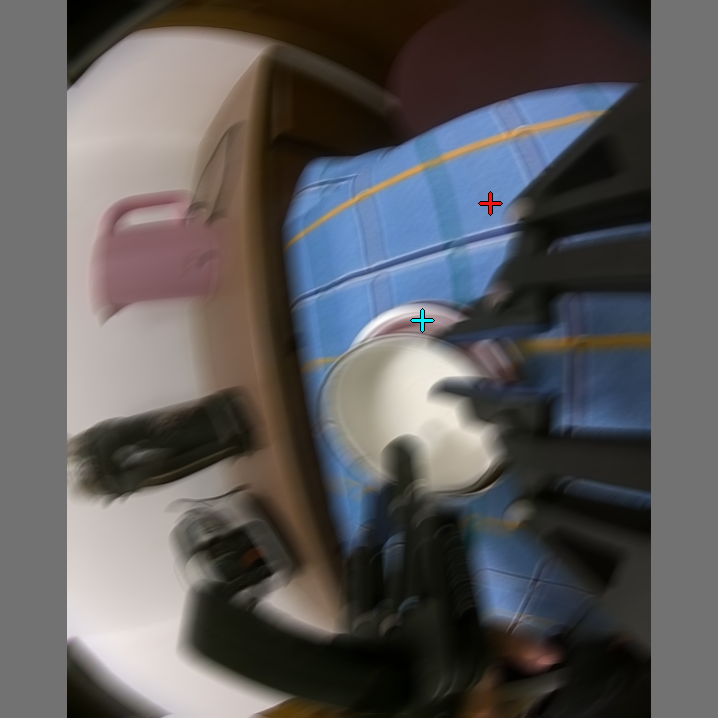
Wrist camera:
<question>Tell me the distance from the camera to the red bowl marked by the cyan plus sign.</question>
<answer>approx. 14.6 cm</answer>
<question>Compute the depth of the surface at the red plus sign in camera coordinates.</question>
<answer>approx. 16.0 cm</answer>
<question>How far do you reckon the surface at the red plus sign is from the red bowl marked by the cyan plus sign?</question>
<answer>approx. 11.0 cm</answer>
